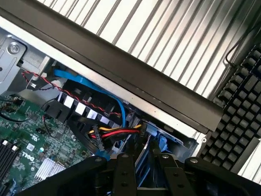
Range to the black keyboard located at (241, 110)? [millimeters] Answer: Depth: 315 millimeters.
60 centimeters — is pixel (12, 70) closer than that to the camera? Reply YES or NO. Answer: YES
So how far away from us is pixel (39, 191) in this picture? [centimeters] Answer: I'd say 7 centimeters.
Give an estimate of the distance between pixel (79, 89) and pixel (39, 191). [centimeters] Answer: Best guess: 18 centimeters.
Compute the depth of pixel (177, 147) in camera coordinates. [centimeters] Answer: Pixel (177, 147) sits about 22 centimeters away.
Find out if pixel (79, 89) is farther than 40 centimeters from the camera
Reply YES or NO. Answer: NO
